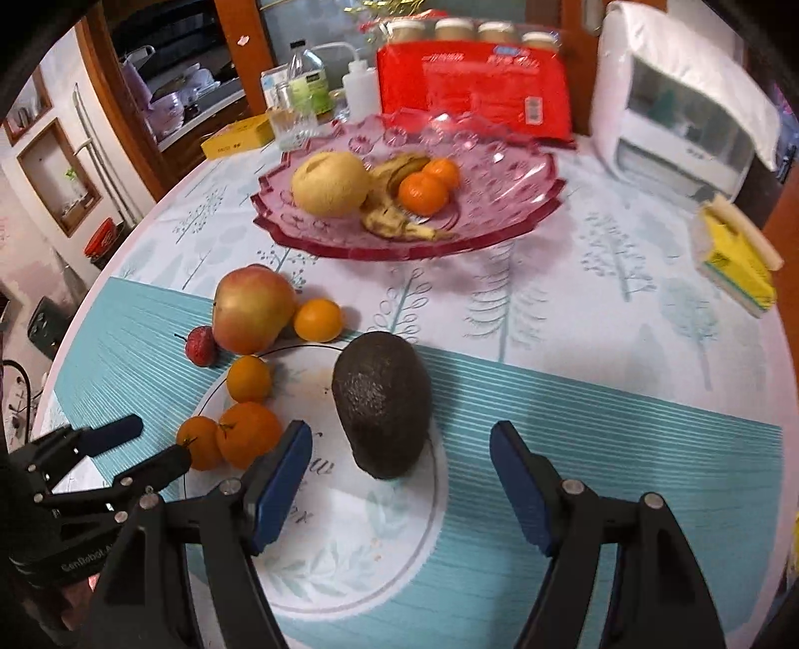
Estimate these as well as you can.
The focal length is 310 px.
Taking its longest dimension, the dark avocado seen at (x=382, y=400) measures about 8.2 cm.
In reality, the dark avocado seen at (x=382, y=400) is 5.2 cm wide.
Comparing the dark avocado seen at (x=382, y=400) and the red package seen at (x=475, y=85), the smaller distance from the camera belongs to the dark avocado.
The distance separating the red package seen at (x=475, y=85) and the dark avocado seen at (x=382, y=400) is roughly 42.2 cm.
